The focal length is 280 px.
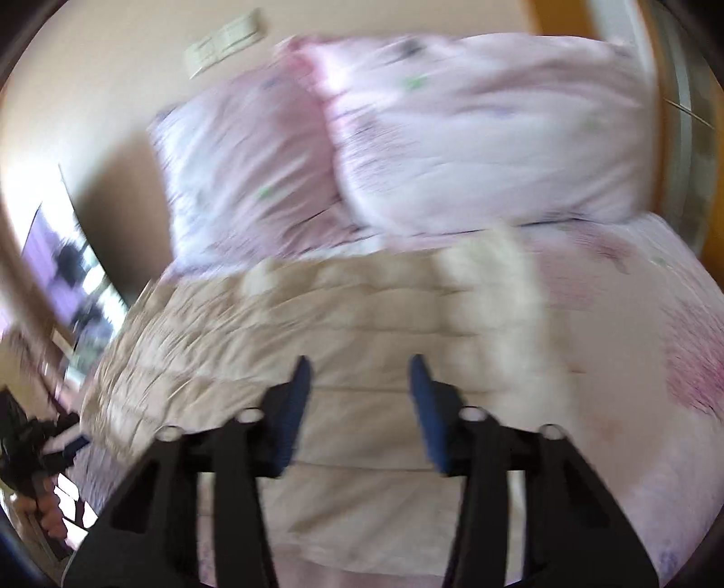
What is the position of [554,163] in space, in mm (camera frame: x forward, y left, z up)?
(269, -253, 171)

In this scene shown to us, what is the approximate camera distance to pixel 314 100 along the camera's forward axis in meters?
0.360

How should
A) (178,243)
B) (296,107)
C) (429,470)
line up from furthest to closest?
1. (178,243)
2. (296,107)
3. (429,470)

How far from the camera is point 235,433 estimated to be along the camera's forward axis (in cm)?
6.7

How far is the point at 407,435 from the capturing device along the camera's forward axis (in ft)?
0.535

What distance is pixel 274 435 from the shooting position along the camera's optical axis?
0.238 ft

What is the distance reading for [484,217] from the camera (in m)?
0.322

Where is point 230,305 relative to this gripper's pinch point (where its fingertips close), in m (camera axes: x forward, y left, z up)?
(0.158, 0.147, 0.024)

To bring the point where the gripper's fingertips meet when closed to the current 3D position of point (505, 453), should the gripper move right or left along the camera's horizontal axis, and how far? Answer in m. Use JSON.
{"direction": "right", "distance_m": 0.037}

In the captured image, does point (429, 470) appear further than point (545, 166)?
No

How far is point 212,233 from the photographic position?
0.450m

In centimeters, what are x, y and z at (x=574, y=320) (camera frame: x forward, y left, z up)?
(19.8, -19.4, -2.4)

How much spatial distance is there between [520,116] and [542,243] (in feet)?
0.530

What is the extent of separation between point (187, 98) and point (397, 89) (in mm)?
430

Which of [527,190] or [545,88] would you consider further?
[527,190]

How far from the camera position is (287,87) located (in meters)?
0.338

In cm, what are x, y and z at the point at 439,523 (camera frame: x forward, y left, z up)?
(11.3, -4.4, -13.0)

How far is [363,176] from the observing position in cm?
39.1

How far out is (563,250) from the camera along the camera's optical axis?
0.265 meters

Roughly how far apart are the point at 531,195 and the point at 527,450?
1.174ft

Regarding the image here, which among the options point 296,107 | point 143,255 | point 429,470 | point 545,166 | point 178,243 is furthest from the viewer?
point 143,255

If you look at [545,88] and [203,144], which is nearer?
[545,88]

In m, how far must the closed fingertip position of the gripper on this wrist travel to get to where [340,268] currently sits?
0.166

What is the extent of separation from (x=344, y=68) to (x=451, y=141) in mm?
174

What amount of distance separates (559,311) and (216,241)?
0.527 m

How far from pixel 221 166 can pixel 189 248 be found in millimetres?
190

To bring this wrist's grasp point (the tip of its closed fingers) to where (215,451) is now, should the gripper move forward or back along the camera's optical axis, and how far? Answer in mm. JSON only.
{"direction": "back", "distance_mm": 70}
